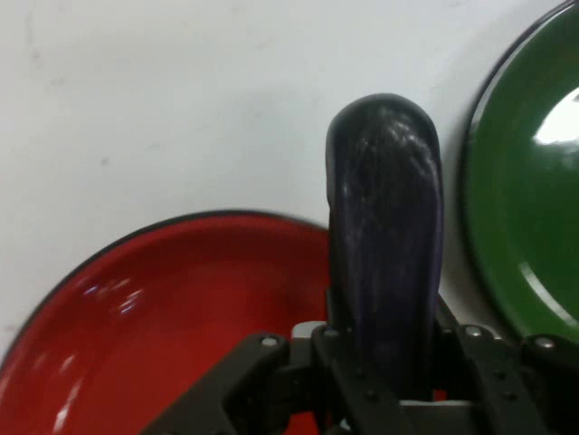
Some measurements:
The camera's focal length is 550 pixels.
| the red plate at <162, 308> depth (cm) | 29.2 |
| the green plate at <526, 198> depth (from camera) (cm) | 27.9 |
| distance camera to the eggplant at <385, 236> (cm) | 15.1 |
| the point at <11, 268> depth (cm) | 31.4 |
